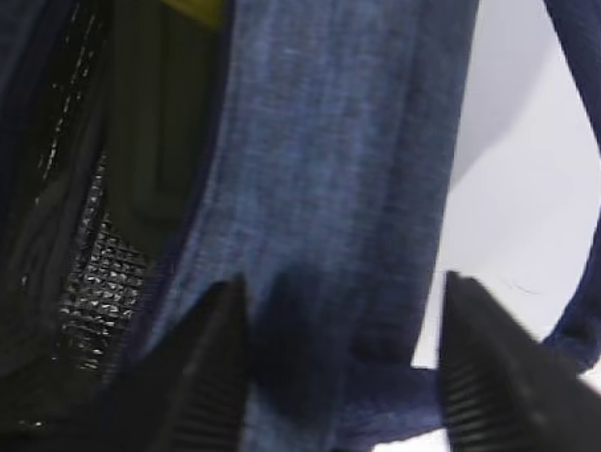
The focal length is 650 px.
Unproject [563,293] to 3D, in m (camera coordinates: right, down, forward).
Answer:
(0.112, 0.029, 0.273)

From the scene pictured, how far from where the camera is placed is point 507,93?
0.938 ft

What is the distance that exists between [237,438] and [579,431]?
6.1 centimetres

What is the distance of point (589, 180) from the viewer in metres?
0.274

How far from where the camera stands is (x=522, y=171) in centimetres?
28.2

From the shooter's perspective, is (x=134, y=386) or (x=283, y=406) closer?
(x=134, y=386)

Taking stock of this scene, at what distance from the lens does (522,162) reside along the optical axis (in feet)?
0.926

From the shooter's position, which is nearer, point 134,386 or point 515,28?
point 134,386

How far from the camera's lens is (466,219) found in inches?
11.32

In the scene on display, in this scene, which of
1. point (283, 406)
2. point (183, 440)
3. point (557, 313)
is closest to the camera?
point (183, 440)

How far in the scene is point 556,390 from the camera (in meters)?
0.081

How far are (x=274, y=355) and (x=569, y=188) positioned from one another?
195 mm

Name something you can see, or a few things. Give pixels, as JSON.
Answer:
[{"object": "cucumber", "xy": [159, 130]}]

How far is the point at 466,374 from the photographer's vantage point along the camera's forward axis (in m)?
0.098

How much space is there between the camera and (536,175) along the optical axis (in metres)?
0.280

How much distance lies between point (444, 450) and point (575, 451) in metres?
0.233

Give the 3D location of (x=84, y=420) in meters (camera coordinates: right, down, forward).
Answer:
(-0.025, 0.022, 0.079)

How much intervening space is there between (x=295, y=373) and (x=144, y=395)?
0.159 ft
